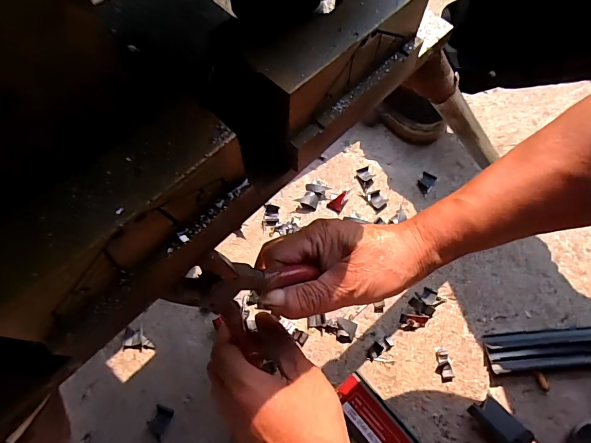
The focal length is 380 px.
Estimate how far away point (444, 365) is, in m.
0.478
